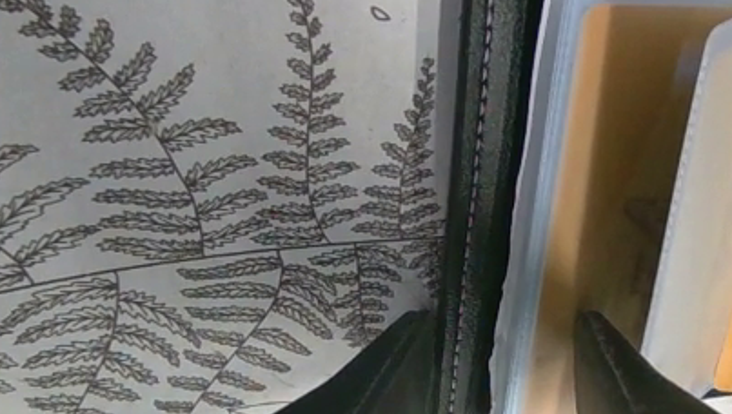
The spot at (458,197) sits 14cm from the camera.
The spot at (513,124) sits 13cm from the camera.
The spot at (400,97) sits 13cm from the camera.
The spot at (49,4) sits 11cm from the camera.
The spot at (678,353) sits 15cm from the camera.
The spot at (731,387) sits 17cm from the camera.
